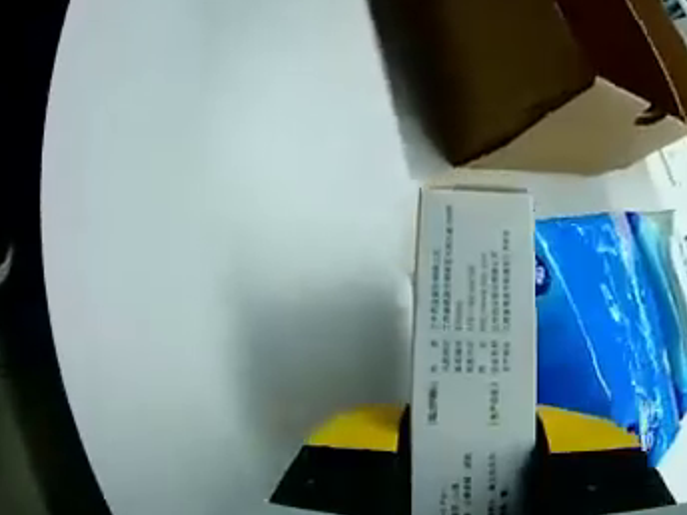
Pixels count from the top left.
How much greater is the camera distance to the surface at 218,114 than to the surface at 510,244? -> 0.069 meters
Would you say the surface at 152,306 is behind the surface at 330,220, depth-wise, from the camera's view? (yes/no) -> No
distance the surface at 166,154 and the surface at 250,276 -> 0.057 meters
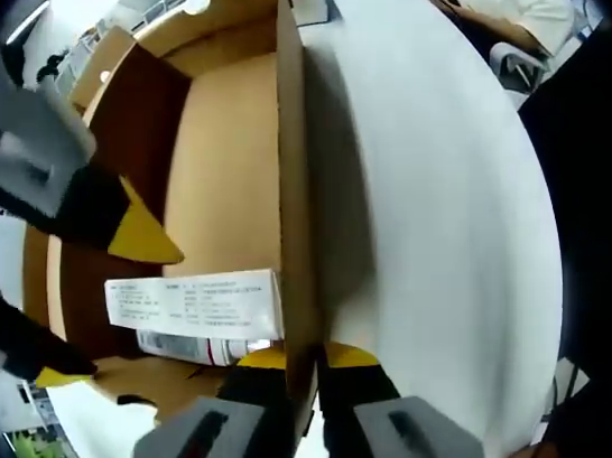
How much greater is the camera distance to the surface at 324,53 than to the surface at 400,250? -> 0.047 meters
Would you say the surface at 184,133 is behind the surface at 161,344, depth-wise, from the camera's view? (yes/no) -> Yes
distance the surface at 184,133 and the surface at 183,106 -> 0.043 meters
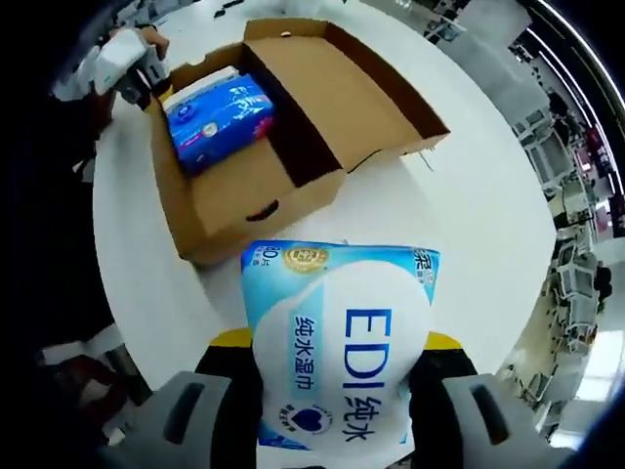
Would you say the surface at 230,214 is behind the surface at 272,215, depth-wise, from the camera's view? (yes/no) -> Yes
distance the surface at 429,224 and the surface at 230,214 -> 0.275 meters
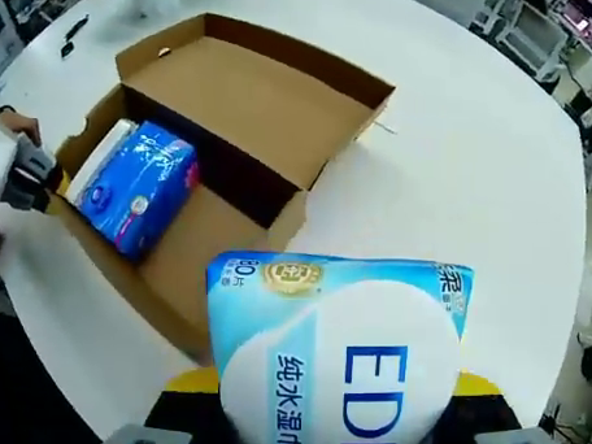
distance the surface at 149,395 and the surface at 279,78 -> 0.382 meters
